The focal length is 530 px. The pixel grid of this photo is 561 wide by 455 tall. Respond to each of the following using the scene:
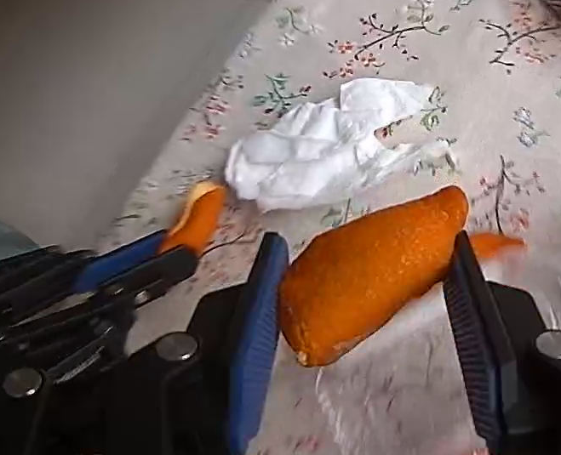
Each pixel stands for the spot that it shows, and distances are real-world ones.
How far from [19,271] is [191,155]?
135 millimetres

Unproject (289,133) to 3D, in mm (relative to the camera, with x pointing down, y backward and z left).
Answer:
(-45, -252, -4)

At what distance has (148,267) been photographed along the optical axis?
20.5cm

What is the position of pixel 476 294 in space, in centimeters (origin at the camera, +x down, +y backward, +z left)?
(1.3, -9.0, -3.5)

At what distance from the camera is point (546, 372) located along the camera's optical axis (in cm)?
7.0

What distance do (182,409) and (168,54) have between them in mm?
1138

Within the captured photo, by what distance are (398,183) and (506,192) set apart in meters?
0.050

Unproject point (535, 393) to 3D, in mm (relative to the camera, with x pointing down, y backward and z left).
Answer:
(27, -70, -37)

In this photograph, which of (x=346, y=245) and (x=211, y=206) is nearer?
(x=346, y=245)

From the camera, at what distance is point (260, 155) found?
0.252m

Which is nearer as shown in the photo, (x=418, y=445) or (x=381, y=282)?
(x=381, y=282)

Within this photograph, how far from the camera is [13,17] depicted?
5.429ft

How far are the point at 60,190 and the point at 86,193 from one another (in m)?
0.088

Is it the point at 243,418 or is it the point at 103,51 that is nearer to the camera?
the point at 243,418

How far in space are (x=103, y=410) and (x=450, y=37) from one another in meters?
0.257

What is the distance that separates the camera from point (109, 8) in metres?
1.346

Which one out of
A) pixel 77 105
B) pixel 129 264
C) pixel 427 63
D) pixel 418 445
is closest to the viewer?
pixel 418 445

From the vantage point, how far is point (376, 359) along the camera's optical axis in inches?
8.04

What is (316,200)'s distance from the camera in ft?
0.798

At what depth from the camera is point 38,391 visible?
2.95 inches

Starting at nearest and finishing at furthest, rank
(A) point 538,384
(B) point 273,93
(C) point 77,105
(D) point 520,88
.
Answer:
(A) point 538,384
(D) point 520,88
(B) point 273,93
(C) point 77,105

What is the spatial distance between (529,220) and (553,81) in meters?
0.078

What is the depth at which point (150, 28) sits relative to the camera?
1197mm
